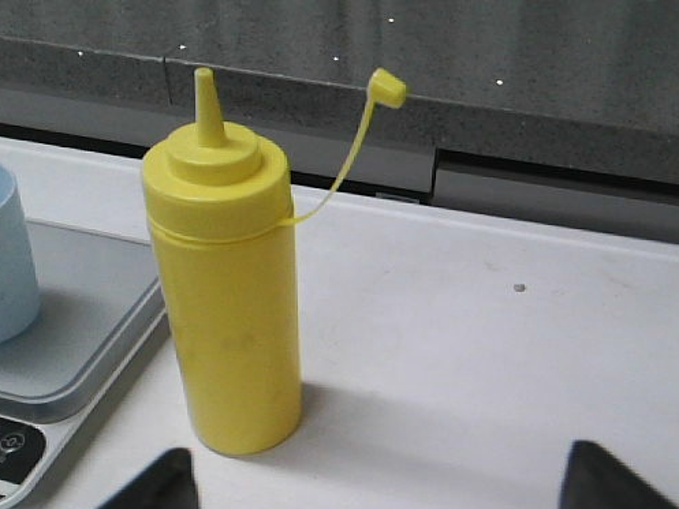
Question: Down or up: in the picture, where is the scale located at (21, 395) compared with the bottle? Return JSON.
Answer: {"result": "down"}

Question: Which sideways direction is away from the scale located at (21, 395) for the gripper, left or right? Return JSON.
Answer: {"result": "right"}

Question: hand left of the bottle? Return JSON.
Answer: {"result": false}

